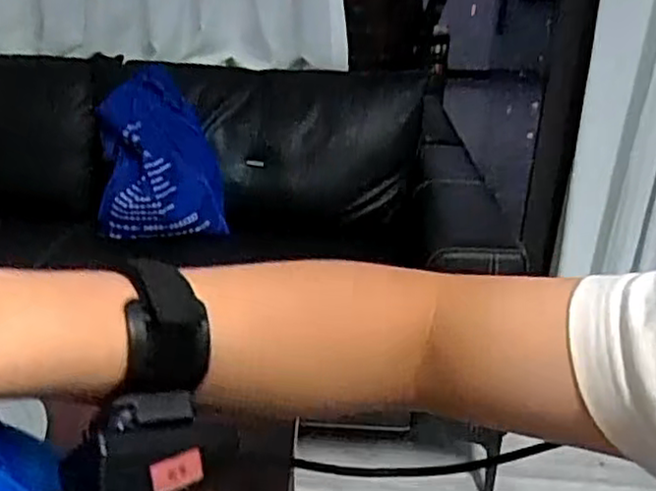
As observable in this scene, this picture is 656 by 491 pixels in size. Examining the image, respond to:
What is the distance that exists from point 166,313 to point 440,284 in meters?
0.147

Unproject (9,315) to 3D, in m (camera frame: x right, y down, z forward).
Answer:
(-0.116, 0.026, 0.251)

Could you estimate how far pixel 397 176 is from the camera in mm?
1902

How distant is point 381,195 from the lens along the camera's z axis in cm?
189.2

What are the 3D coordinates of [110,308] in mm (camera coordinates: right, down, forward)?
(-85, 25, 271)

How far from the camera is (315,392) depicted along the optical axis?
324mm

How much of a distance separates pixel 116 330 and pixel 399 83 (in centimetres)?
168.6

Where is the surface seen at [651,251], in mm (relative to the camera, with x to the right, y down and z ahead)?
(959, 19, 2147)

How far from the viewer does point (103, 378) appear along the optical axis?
266mm

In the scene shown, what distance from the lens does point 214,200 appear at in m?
1.673

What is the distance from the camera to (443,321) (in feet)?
1.078

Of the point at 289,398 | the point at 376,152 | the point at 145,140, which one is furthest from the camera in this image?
the point at 376,152

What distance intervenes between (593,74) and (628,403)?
5.603 feet

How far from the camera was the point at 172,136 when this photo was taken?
1.565 m

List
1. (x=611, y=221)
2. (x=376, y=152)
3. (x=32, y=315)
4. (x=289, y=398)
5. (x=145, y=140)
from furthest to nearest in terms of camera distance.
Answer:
1. (x=611, y=221)
2. (x=376, y=152)
3. (x=145, y=140)
4. (x=289, y=398)
5. (x=32, y=315)

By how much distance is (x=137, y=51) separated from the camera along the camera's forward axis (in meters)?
1.869

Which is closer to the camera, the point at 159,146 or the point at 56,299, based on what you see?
the point at 56,299

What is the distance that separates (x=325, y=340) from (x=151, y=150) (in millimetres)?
1316

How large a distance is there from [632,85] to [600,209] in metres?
0.352

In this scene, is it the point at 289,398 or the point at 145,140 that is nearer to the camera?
the point at 289,398

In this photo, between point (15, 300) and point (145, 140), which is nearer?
point (15, 300)

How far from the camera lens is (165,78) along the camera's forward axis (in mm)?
1597

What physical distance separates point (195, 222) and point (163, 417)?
54.24 inches
